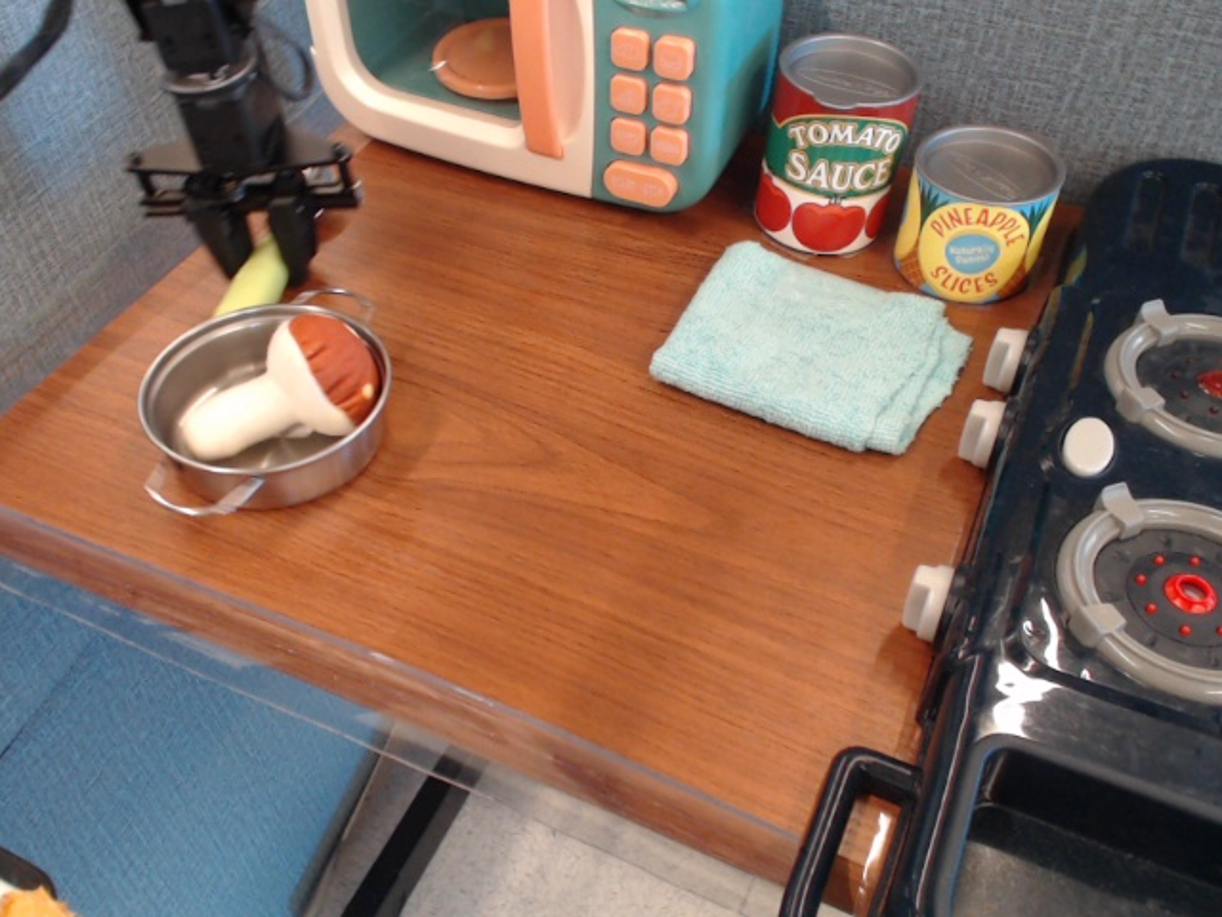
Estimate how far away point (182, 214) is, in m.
0.539
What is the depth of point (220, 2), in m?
0.465
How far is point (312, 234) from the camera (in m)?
0.565
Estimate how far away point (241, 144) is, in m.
0.505
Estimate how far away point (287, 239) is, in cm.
53.9
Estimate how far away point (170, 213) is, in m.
0.538
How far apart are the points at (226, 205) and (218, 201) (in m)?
0.005
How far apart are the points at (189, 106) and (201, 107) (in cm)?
0.5
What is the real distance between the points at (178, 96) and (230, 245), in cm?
8.1
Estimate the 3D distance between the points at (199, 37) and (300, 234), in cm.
9.8
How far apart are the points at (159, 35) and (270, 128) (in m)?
0.069
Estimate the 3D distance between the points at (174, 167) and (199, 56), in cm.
6.3
